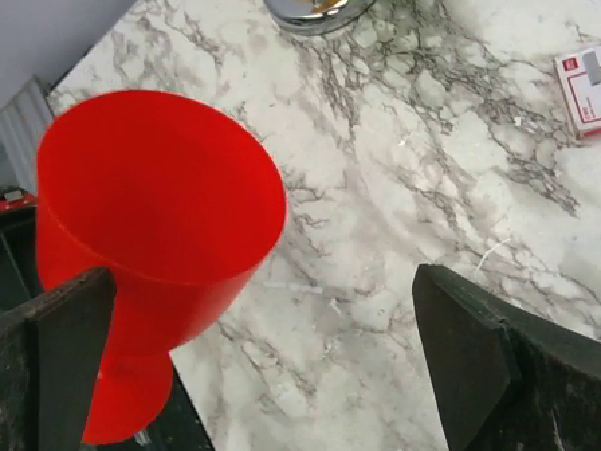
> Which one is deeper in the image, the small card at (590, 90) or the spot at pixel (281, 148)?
The spot at pixel (281, 148).
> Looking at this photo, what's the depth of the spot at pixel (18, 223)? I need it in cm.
30.2 cm, roughly.
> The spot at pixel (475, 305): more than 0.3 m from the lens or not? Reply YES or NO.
NO.
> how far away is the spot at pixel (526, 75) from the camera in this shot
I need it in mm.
About 447 mm from the camera.
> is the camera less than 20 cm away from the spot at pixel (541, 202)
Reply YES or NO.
NO.
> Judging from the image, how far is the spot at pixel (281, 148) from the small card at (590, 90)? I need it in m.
Roughly 0.277 m in a straight line.
